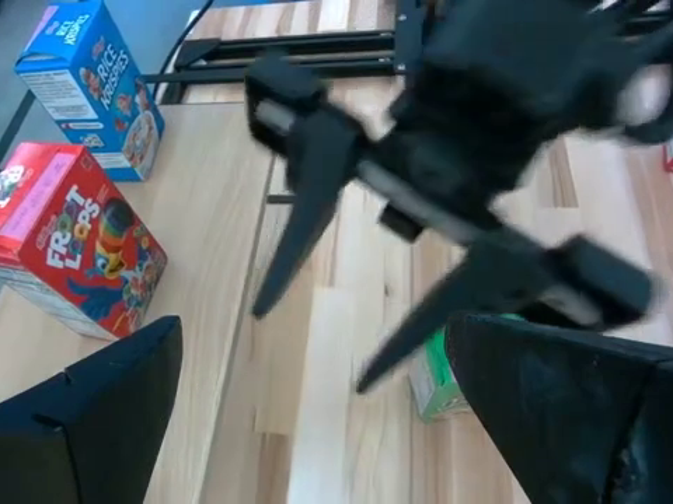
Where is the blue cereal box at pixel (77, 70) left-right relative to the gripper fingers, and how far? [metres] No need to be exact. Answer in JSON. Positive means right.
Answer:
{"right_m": -0.14}
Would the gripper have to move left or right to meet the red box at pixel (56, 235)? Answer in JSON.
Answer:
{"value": "left"}
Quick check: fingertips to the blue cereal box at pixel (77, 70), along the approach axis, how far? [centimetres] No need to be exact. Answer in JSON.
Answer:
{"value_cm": 23}
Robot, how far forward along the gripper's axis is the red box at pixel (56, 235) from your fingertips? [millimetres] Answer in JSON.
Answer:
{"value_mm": 130}
